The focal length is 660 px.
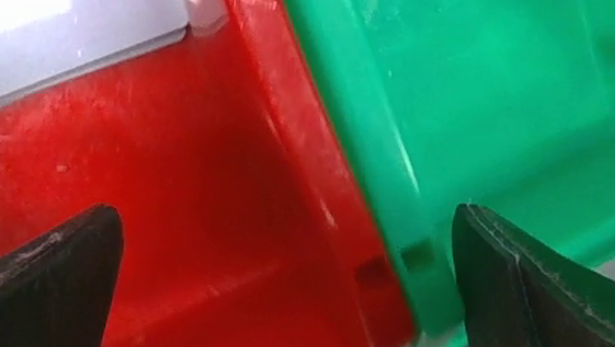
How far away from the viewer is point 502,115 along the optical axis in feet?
0.712

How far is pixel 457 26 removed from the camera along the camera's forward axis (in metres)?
0.207

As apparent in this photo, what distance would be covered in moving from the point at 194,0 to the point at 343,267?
0.236 ft

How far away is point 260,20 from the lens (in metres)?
0.114

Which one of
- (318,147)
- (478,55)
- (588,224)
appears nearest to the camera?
(318,147)

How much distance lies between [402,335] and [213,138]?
0.288ft

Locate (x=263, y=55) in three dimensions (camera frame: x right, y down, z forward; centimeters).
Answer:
(-0.8, -2.1, 11.6)

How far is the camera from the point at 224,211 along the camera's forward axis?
201 millimetres

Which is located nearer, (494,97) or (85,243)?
(85,243)

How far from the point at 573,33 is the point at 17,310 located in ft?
0.626

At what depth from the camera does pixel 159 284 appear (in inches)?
7.93

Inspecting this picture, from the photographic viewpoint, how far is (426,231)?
132 mm

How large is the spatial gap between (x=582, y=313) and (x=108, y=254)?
95mm

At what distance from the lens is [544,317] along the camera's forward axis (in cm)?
9.2

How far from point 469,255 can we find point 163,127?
9.9 cm

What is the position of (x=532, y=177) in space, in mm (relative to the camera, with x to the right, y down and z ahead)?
(76, 1, 220)

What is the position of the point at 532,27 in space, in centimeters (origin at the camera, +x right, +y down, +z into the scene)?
(7.5, -4.9, 21.3)

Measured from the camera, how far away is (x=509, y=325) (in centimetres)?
10.7

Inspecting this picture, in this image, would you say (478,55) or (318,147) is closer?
(318,147)

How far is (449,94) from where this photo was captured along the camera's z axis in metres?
0.211

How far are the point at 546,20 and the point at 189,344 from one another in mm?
153

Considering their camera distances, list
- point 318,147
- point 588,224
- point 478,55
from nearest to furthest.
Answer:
point 318,147, point 588,224, point 478,55
